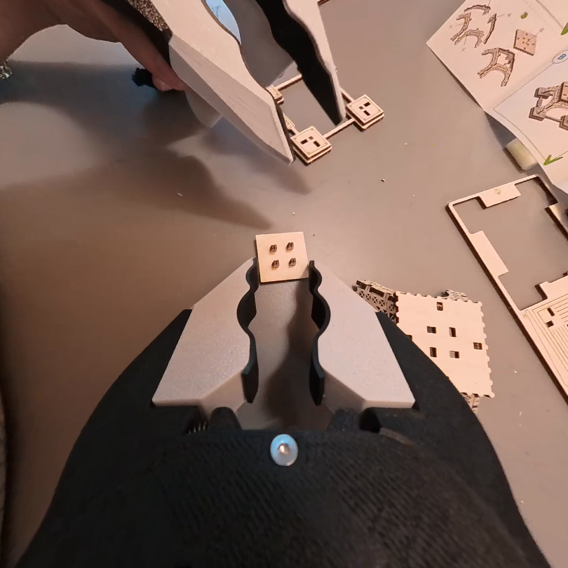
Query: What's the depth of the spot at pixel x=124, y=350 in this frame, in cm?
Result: About 13.6 centimetres.
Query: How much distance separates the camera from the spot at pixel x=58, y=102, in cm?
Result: About 17.9 centimetres.
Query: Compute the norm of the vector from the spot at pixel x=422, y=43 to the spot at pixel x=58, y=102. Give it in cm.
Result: About 32.0 centimetres.
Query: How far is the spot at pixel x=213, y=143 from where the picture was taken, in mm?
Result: About 179 millimetres.
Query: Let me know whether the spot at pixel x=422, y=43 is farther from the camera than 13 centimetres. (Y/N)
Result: Y.
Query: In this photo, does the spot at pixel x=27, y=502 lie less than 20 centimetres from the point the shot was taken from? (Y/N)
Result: Y.
